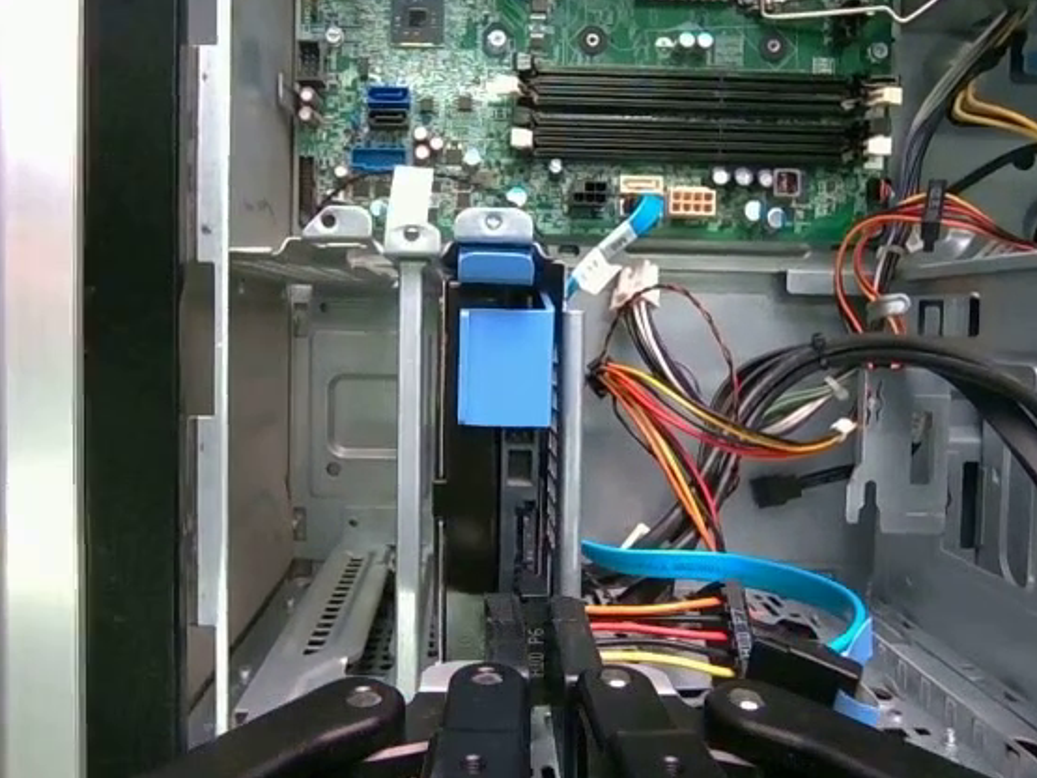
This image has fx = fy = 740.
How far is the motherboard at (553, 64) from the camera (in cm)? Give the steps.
True size ≈ 24.4 cm
Endpoints: (296, 64), (890, 64)
Size in the image = 890 - 296 = 594 px
Depth = focal length · true size / size in the image = 740 · 24.4 / 594 = 30.4 cm
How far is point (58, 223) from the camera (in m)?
0.32
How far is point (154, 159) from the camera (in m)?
0.15
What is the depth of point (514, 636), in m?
0.13
